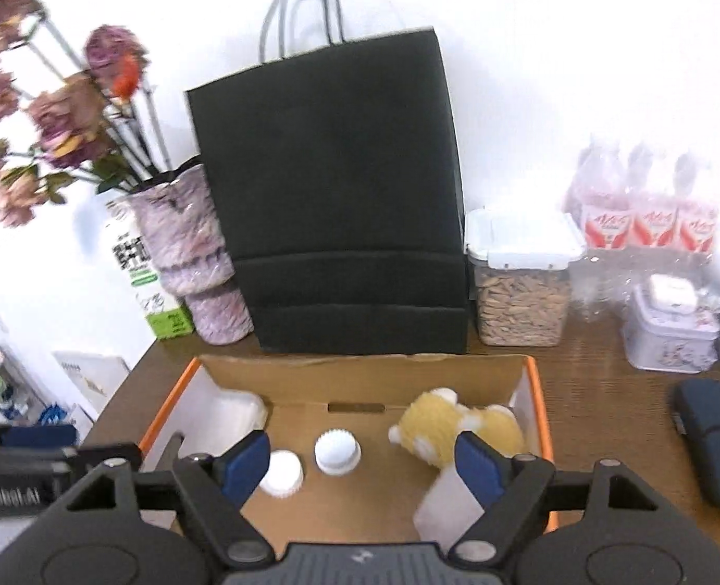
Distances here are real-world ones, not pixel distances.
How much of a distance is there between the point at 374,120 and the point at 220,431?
310mm

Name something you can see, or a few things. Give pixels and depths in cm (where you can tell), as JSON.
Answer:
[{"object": "mottled purple flowerpot", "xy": [197, 251], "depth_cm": 42.6}, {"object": "dark blue stapler", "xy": [718, 447]}, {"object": "small white printed tin", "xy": [668, 330], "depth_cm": 30.0}, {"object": "black paper shopping bag", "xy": [332, 199], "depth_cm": 35.5}]

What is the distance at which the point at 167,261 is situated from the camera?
0.426 meters

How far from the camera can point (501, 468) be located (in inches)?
3.66

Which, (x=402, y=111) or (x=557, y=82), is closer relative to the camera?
(x=402, y=111)

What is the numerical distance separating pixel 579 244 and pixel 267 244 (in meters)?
0.317

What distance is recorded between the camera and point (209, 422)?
0.343 meters

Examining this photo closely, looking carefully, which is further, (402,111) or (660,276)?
(660,276)

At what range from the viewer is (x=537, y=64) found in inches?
12.51

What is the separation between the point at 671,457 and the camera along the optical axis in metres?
0.242

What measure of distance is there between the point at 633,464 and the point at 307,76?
0.438 m

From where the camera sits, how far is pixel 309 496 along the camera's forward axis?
0.297 m

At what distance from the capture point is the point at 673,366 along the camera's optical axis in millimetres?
313

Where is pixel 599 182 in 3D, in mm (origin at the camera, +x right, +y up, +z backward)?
(248, 125, -340)

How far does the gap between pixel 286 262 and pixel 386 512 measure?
267 millimetres

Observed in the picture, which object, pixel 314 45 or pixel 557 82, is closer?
pixel 557 82

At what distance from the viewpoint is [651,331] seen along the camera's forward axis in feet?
1.022

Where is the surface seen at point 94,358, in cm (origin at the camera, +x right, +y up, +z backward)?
(-73.9, -15.5, -88.1)
